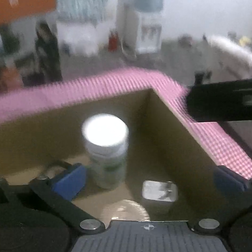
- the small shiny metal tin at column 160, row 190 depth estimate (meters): 0.24
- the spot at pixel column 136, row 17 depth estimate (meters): 1.41
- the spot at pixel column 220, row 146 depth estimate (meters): 0.35
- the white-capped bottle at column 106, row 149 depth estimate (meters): 0.22
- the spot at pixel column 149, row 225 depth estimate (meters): 0.06
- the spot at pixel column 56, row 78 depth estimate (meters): 1.08
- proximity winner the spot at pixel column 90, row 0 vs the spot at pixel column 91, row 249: spot at pixel column 91, row 249
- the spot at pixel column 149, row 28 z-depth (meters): 1.48
